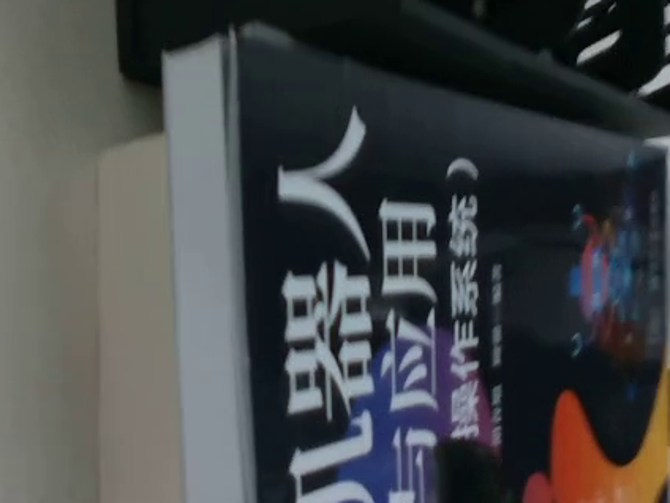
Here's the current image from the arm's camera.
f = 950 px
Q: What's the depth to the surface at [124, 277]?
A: 0.26 meters.
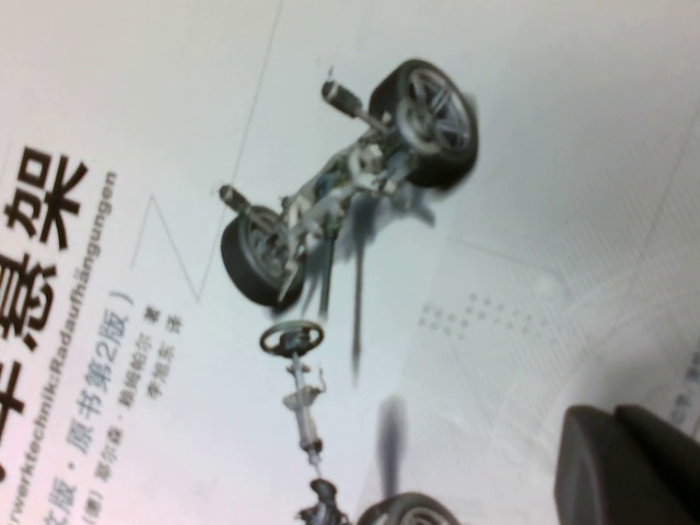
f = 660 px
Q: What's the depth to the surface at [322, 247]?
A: 0.14 meters.
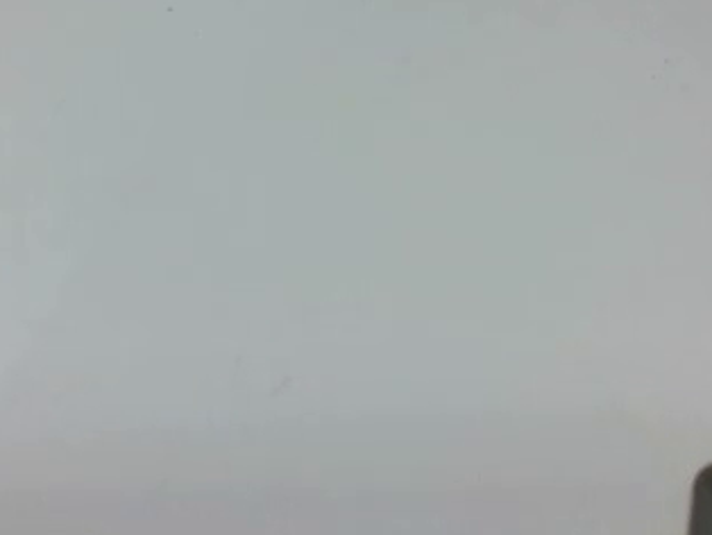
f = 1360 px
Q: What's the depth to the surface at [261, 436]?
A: 0.32 meters.
